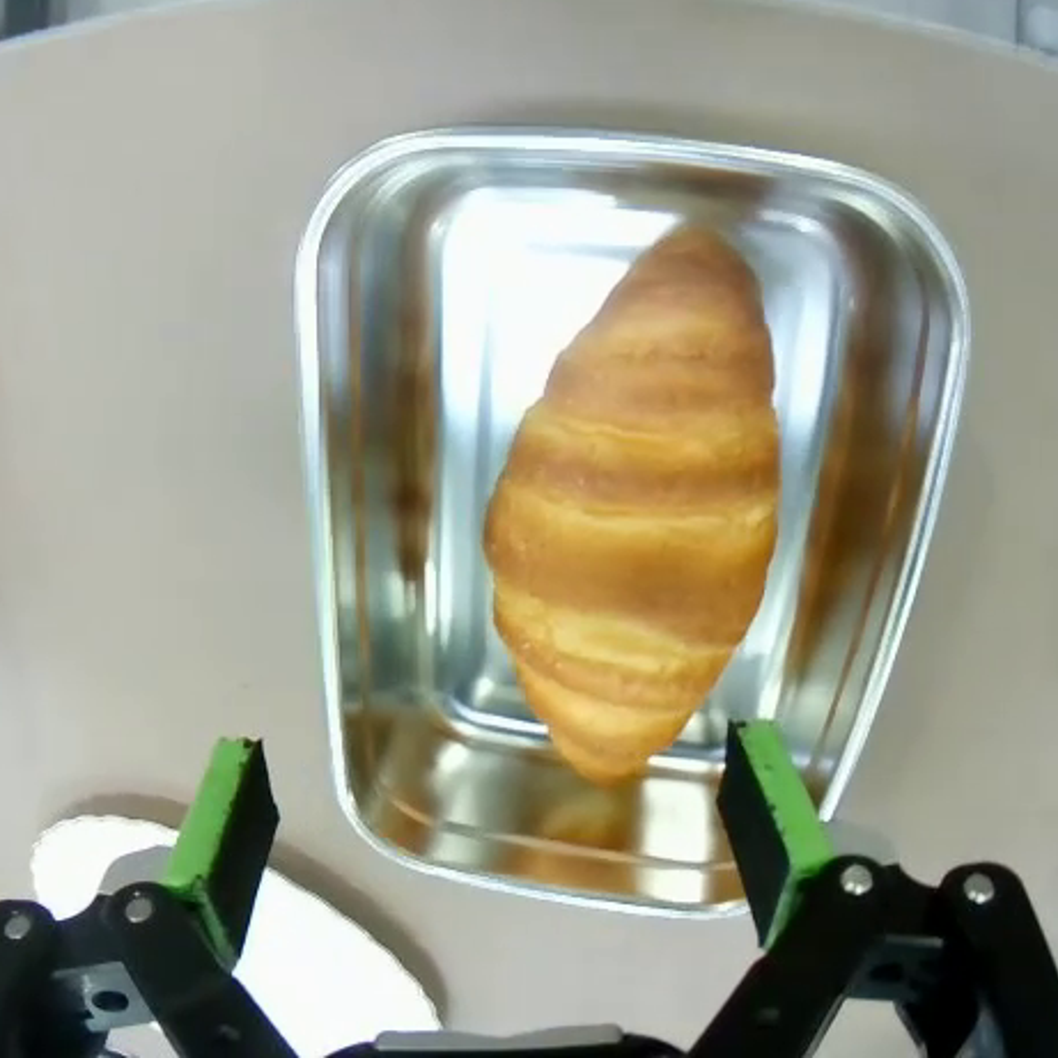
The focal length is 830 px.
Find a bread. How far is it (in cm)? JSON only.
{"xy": [639, 499], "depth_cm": 16.7}
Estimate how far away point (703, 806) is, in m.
0.23
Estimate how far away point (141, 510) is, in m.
0.26
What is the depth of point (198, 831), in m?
0.11
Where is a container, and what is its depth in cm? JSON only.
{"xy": [368, 439], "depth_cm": 18.9}
